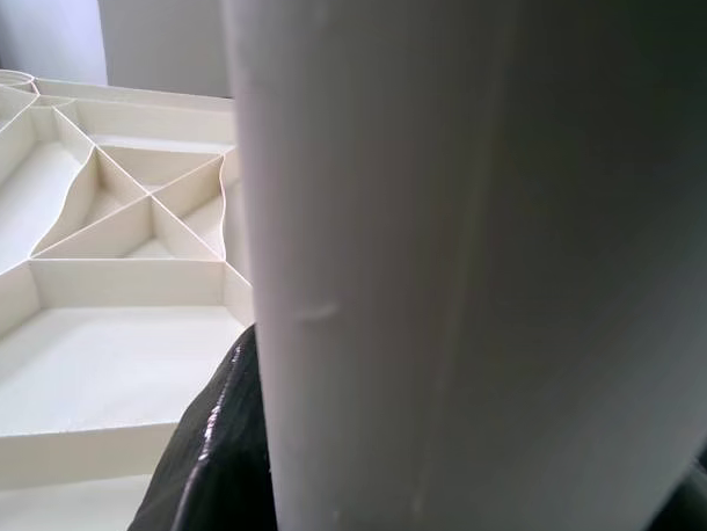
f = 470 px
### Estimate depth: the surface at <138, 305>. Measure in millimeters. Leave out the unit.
266

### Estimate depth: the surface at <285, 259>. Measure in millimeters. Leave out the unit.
52

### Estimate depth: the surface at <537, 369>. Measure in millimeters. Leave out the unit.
49

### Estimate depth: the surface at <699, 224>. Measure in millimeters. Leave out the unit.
44

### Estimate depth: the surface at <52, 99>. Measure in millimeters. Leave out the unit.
413

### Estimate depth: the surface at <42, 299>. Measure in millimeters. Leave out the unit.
253

